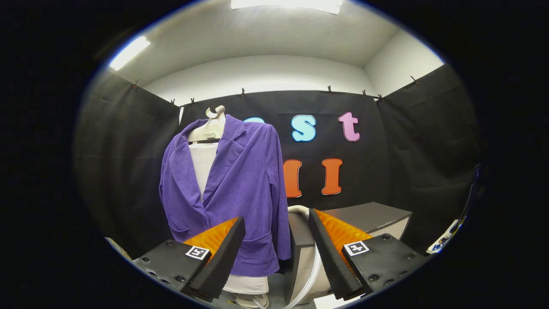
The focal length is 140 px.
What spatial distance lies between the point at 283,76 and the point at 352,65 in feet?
4.205

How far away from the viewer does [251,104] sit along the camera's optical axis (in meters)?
1.165

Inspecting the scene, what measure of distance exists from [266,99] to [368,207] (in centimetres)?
123.5

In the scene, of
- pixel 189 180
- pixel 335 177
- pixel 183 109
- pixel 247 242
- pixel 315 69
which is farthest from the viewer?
pixel 315 69

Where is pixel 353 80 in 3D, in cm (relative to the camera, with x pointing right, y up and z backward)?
(103.5, 123.8, -140.8)

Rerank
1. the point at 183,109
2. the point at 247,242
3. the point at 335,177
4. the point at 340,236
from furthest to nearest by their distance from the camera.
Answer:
the point at 183,109 → the point at 335,177 → the point at 247,242 → the point at 340,236

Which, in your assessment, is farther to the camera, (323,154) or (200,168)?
(323,154)

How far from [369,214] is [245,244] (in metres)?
0.573

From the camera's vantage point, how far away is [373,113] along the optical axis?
108.1 centimetres

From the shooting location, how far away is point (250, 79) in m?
1.335

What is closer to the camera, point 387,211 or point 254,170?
point 254,170

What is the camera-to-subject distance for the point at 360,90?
4.529 ft

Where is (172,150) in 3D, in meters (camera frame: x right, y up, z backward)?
(-0.385, 0.040, -0.406)

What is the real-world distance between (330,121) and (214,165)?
40.68 inches

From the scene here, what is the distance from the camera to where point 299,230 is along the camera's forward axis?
1.553 feet

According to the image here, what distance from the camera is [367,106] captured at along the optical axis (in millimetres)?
1095

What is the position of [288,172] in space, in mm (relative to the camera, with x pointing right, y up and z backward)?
(83, -109, -1077)

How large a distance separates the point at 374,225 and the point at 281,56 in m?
2.221

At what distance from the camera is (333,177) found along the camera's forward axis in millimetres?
1051

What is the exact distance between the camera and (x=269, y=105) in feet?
3.770

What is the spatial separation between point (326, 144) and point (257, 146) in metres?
0.812

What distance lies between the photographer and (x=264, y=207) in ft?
1.188

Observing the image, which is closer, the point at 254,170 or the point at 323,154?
the point at 254,170
